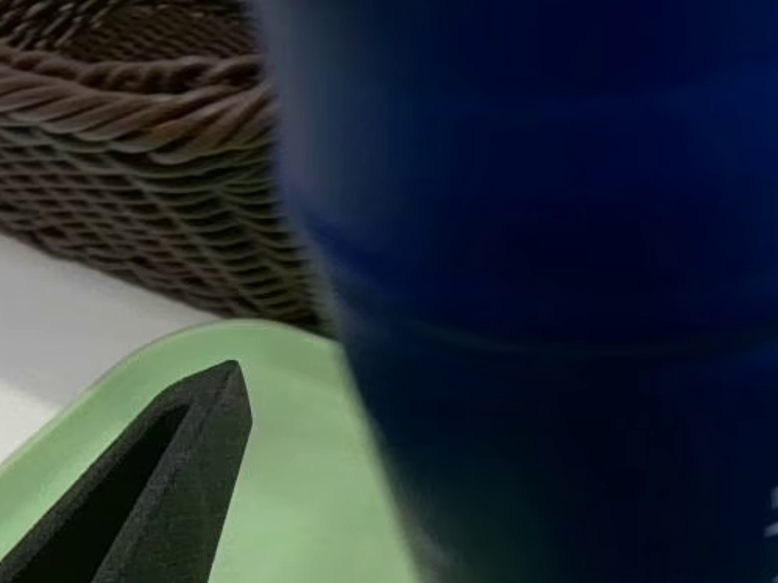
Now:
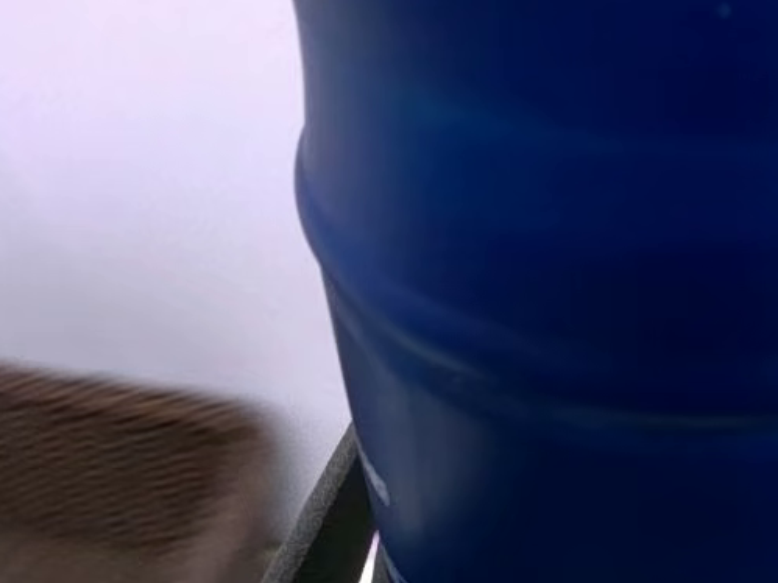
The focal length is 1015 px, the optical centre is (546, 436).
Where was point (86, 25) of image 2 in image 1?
out of view
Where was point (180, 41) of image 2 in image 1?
out of view
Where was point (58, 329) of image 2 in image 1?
out of view
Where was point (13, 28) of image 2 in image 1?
out of view
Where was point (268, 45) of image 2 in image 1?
out of view
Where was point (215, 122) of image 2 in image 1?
out of view
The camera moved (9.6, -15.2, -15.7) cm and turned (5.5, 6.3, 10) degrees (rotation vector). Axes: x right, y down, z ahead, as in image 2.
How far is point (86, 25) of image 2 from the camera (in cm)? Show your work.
Same point in image 1: out of view, so can't triangulate
Depth by eye ~ 33.8 cm
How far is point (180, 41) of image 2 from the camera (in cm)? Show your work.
Same point in image 1: out of view, so can't triangulate
Depth by eye ~ 33.0 cm
